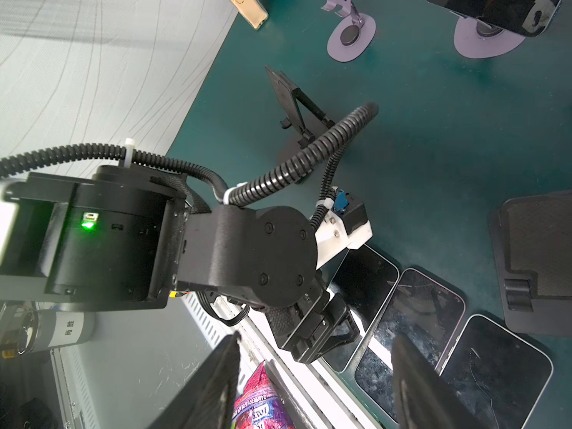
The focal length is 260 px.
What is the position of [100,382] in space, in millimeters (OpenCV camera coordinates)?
(-405, 346, 647)

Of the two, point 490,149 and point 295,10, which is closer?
point 490,149

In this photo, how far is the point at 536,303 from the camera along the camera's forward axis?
0.229 metres

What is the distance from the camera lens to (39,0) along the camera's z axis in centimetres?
48.1

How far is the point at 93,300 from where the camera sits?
6.32 inches

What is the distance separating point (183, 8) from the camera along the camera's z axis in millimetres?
601

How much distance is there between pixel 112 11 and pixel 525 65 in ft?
2.334

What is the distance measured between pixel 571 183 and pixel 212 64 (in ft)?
2.344

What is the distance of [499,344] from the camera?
23.9 cm

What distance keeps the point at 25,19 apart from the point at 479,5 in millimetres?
702

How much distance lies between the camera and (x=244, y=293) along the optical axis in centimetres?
15.0

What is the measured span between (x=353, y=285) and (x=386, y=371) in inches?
3.84

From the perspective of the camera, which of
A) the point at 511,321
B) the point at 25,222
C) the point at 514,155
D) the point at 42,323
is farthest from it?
the point at 42,323

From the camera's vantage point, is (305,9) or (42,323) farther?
(42,323)

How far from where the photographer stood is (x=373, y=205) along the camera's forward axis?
0.345 m

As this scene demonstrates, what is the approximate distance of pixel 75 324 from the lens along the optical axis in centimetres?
67.8

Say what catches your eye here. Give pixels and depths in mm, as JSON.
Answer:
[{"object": "empty black phone stand", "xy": [563, 258], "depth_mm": 166}]

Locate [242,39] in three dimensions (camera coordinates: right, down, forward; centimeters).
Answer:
(-9.9, -38.6, 60.4)
